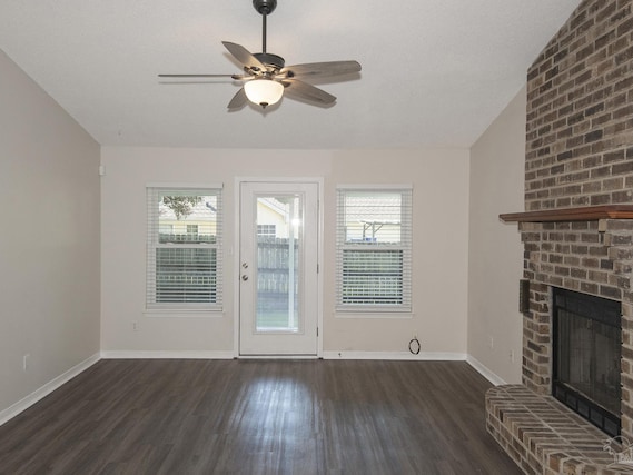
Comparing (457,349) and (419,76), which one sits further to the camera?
(457,349)

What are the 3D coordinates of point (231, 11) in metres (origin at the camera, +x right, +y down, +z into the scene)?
(-0.55, -1.47, 2.91)

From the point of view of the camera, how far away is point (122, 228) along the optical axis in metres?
4.93

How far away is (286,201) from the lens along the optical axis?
5.03 m

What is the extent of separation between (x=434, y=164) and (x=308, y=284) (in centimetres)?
194

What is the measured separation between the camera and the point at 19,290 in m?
3.48

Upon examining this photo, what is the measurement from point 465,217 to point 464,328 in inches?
48.8

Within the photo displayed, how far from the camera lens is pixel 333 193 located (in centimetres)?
499

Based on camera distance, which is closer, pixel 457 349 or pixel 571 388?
pixel 571 388

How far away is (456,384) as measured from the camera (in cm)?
420

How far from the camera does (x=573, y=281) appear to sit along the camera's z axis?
289 centimetres

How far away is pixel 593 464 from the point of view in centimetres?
224

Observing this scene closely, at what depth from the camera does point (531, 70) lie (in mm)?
3496

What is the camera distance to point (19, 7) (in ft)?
9.48

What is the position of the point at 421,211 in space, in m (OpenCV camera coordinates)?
(1.17, -0.29, 5.01)

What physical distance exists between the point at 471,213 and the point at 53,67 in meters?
4.16

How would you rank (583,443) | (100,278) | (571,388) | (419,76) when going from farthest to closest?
(100,278) > (419,76) > (571,388) > (583,443)

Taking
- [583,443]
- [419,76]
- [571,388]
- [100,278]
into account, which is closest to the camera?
[583,443]

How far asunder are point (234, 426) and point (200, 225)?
7.93ft

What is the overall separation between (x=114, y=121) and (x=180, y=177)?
35.0 inches

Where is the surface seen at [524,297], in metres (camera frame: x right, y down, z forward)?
(1.61, 0.47, 3.48)

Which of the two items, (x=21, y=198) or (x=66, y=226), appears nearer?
(x=21, y=198)

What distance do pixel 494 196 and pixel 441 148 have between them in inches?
38.1
